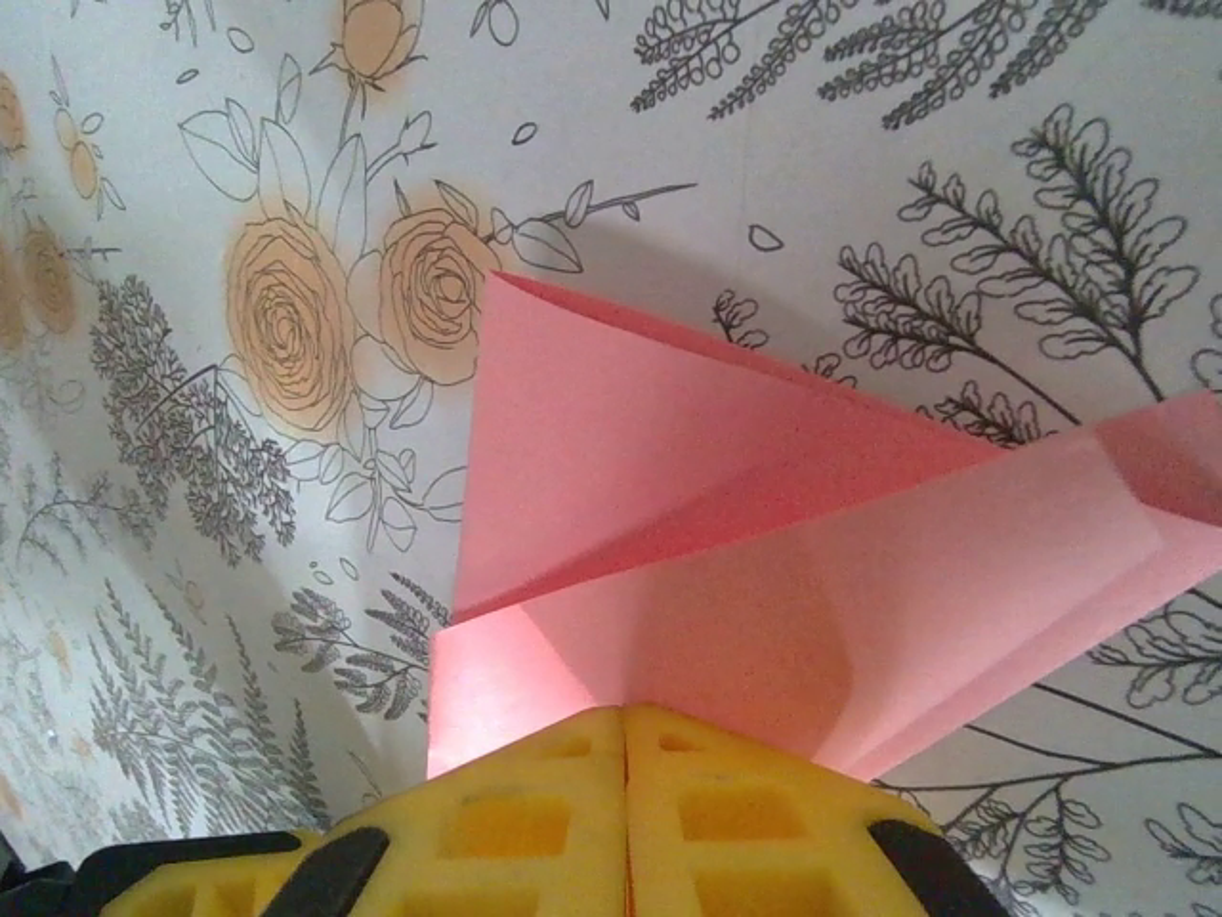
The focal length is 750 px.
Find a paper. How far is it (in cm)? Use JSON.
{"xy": [804, 501], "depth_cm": 8.3}
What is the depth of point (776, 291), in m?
0.082
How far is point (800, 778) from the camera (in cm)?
7.0
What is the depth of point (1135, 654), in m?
0.070
